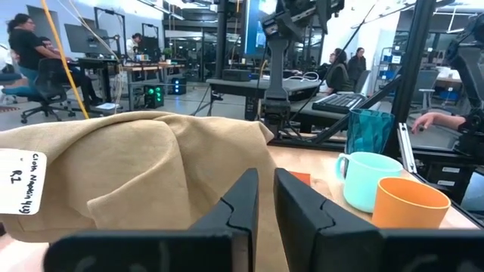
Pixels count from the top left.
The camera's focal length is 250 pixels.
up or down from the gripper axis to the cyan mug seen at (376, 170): down
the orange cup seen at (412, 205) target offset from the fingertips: 183 mm right; 112 mm down; 140 mm forward
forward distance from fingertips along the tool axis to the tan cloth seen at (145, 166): 91 mm
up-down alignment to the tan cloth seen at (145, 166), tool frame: 39 mm down
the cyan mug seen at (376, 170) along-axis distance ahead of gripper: 263 mm
